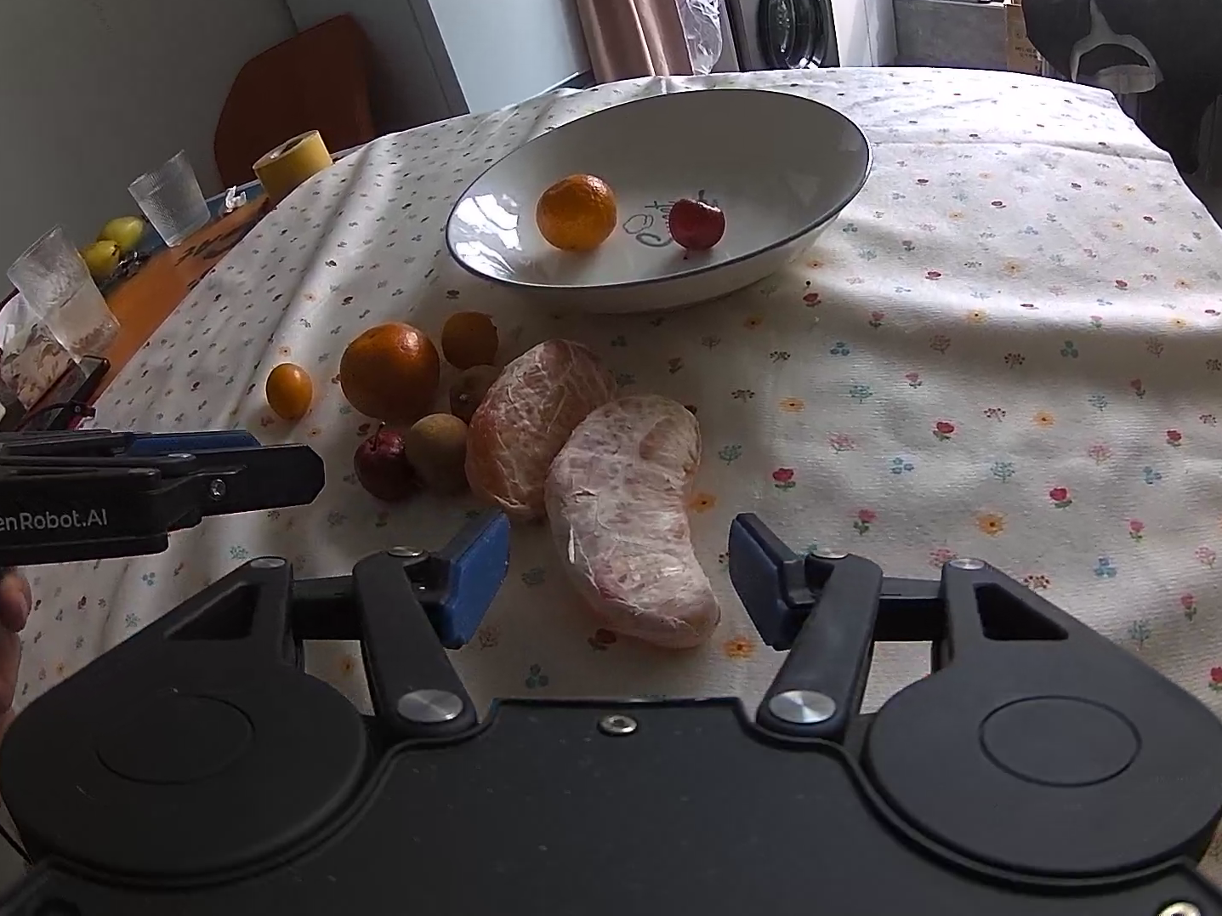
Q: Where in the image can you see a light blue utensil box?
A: not found
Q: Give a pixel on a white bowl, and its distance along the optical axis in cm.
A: (804, 150), 30.5 cm
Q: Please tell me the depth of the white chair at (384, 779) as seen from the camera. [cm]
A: not found
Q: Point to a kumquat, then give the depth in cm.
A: (288, 391), 27.2 cm
